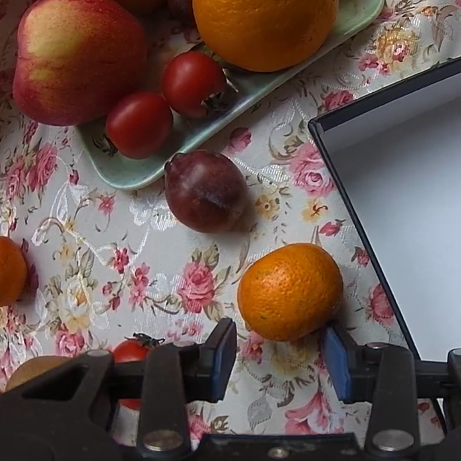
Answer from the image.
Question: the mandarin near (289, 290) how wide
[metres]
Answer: ~0.037 metres

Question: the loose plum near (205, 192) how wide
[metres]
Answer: ~0.037 metres

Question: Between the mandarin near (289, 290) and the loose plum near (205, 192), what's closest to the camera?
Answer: The mandarin

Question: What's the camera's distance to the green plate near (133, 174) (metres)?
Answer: ~0.196 metres

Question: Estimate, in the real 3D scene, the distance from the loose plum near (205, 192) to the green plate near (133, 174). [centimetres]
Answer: ~6.0 centimetres

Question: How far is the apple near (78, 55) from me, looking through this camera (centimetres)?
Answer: ~14.6 centimetres

